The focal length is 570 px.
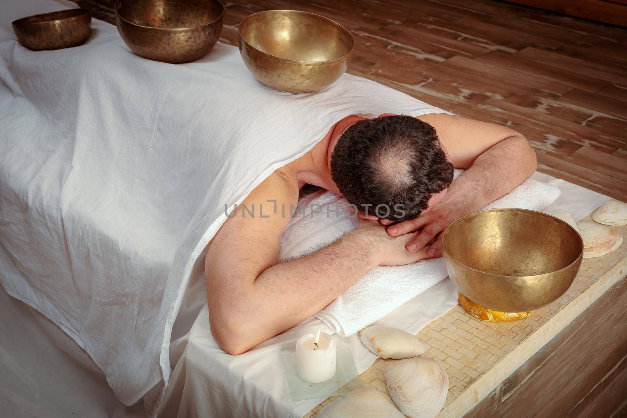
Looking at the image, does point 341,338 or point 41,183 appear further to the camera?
point 41,183

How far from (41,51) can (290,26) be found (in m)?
0.81

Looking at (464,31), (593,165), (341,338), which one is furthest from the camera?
(464,31)

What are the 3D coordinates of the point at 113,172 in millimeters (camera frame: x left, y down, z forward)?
(563, -101, 1614)

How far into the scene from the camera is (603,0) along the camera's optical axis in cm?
386

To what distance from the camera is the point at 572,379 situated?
50.0 inches

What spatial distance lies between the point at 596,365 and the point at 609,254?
0.28m

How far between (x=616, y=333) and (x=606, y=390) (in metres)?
0.21

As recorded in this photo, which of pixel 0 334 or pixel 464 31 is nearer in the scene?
pixel 0 334

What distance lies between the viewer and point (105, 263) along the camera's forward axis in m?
1.50

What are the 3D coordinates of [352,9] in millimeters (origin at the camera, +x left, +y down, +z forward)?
(-280, -1451, 4172)

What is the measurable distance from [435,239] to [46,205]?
3.51 ft

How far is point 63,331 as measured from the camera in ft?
5.67

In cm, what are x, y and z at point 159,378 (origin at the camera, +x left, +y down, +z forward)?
(32, 36, 121)

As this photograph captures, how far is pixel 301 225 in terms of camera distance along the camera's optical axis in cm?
139

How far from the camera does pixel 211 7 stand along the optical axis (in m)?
1.92

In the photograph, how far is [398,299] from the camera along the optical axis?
115 centimetres

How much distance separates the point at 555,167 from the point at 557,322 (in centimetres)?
143

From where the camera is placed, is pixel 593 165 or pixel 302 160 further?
pixel 593 165

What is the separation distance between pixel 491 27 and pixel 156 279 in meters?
3.25

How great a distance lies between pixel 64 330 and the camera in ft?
5.55

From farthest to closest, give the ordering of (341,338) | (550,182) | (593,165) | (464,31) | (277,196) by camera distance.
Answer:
(464,31)
(593,165)
(550,182)
(277,196)
(341,338)

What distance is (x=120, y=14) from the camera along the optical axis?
1.81 m
